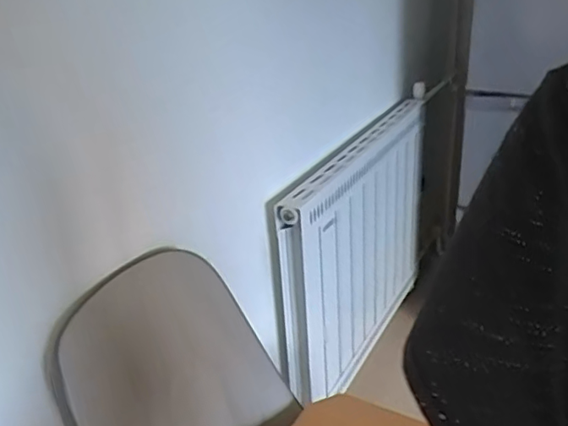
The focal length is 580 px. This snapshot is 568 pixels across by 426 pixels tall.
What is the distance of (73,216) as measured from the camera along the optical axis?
100.8cm

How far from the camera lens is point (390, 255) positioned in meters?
1.721

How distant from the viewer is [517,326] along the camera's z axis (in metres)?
0.241

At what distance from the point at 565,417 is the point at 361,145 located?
4.137ft

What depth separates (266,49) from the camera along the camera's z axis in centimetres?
102.9

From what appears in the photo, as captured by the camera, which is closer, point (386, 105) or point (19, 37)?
point (19, 37)

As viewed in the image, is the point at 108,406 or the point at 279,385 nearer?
the point at 108,406

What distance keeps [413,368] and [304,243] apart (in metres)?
0.886

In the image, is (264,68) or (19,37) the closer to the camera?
(19,37)

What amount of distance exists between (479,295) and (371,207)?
1.234 m

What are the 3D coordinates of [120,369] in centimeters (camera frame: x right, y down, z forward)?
(-23.5, 22.6, 82.9)

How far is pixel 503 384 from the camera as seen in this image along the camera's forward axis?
10.05 inches

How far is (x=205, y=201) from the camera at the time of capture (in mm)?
1156

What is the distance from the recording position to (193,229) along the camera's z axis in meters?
1.185

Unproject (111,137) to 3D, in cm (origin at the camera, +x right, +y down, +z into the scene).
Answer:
(-26.0, -11.4, 86.9)

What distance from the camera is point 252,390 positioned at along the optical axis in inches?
39.54

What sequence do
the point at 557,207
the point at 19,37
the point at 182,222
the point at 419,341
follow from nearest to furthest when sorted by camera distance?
1. the point at 557,207
2. the point at 419,341
3. the point at 19,37
4. the point at 182,222

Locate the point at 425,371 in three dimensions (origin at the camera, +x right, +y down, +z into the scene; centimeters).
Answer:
(7.8, 8.7, 31.4)

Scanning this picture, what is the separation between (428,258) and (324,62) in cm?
111.3

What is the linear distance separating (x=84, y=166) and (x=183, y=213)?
29.1 cm

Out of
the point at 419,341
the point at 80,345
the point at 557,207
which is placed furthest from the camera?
the point at 80,345

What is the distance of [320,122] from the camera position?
1.380m

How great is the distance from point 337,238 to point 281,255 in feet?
0.551
